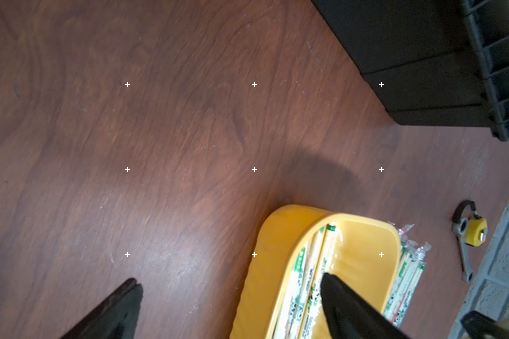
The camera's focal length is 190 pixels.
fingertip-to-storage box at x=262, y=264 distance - 9.2cm
